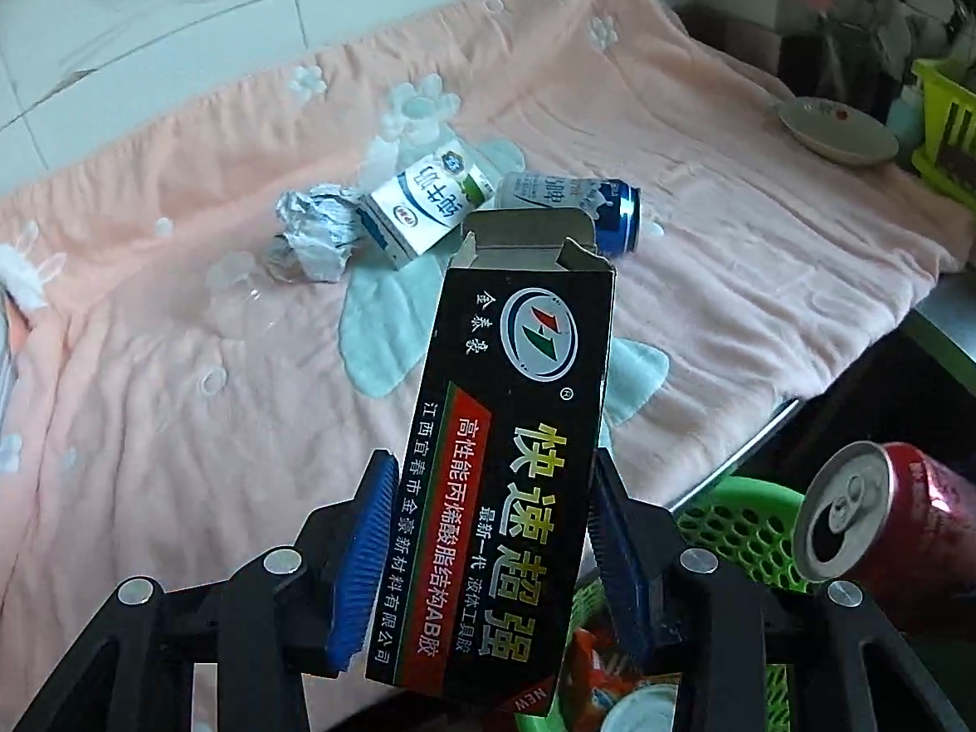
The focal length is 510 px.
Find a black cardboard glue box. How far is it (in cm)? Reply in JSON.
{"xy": [470, 622], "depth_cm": 9.7}
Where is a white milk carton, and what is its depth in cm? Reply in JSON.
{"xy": [429, 199], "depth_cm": 40.4}
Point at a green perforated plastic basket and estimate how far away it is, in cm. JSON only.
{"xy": [743, 521], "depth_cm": 34.1}
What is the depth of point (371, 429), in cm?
31.1
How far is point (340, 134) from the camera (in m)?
0.514
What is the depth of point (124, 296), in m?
0.427
